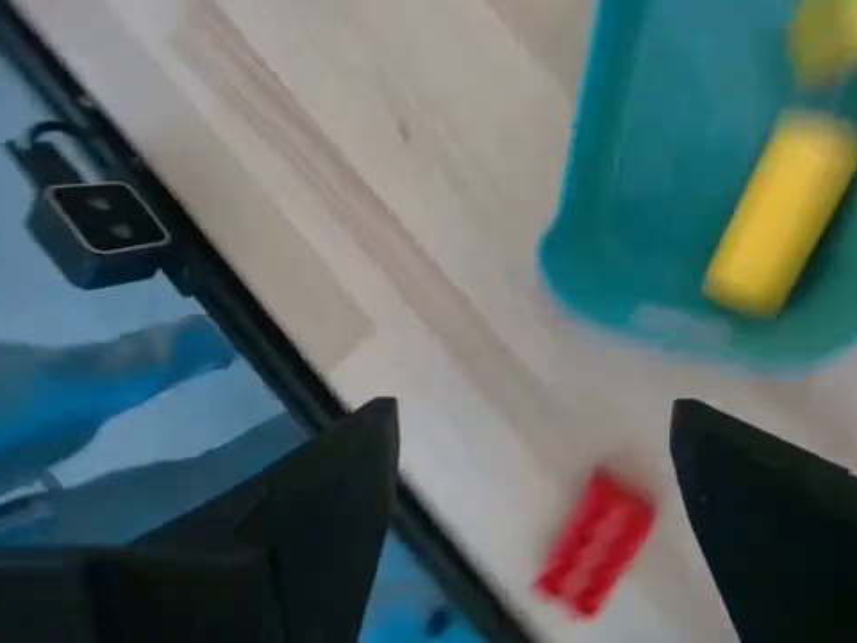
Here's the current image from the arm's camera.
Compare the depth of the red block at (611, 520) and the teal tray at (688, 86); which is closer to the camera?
That would be the teal tray.

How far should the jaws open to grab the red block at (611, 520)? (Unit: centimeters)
It's about 3 centimeters across.

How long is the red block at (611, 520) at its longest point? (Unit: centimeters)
Somewhere around 6 centimeters.

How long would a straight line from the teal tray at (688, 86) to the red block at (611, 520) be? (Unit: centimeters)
18 centimeters or so.

